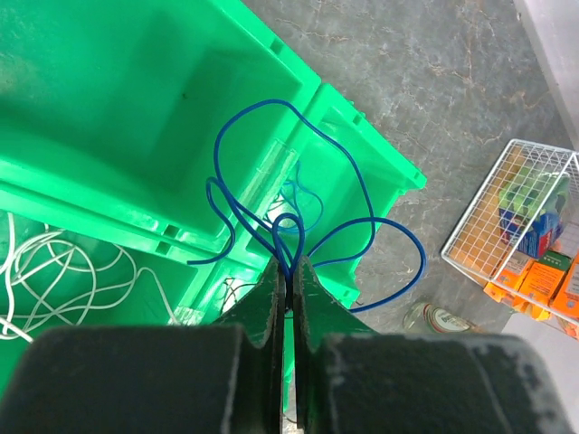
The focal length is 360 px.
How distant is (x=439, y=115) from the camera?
40.0 centimetres

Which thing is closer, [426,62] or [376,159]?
[376,159]

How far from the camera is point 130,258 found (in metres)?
0.248

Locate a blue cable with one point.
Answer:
(380,220)

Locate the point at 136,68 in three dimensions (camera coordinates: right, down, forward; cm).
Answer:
(-9.8, -9.2, 21.7)

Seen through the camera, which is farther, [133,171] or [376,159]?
[376,159]

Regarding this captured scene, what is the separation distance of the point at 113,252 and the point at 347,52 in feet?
0.802

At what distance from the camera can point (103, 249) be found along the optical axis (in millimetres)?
244

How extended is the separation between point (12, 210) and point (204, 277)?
0.099m

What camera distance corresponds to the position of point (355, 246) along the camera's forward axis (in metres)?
0.351

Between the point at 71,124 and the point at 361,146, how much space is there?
0.190 metres

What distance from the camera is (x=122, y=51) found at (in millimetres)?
210

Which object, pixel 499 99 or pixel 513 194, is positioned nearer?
pixel 499 99

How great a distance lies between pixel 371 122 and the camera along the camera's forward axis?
13.62 inches

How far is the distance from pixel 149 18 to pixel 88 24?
3.4 centimetres

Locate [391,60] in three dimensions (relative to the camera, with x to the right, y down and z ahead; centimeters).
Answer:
(9.0, -14.7, 32.9)

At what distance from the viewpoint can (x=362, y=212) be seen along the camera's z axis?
1.161 feet

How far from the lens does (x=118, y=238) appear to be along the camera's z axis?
0.173 metres
